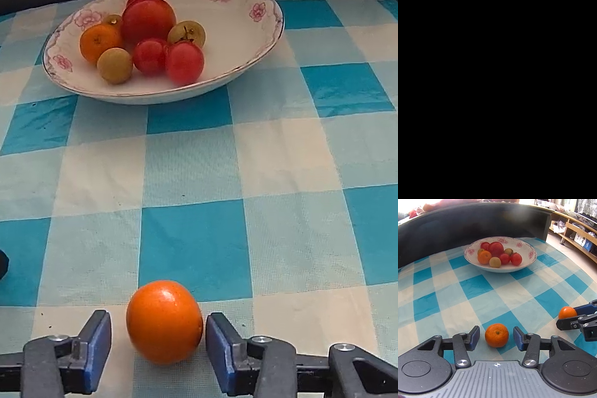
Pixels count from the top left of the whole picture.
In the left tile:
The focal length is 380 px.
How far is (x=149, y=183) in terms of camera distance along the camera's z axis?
0.22 meters

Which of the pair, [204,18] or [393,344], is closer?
[393,344]

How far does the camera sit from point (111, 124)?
9.86 inches

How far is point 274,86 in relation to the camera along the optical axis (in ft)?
0.83

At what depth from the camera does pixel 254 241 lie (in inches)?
7.44

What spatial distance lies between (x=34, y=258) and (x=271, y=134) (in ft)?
0.51

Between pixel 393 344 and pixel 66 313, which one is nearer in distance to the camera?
pixel 393 344

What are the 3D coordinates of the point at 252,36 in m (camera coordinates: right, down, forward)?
(0.042, -0.123, 0.268)

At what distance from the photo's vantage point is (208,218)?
200 mm

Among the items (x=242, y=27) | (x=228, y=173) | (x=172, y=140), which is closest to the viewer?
(x=228, y=173)

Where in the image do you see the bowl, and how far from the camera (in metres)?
(236, 30), 0.281 metres

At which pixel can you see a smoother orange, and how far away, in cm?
(164, 329), 12.7 cm

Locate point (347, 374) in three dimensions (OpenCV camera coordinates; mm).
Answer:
(34, 38, 74)

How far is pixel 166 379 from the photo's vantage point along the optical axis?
0.15m

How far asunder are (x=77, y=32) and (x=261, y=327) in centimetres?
26.9

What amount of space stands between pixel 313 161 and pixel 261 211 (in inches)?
1.83

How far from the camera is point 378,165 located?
0.20 m

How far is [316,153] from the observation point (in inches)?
8.47

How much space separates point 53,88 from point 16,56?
8.7 cm
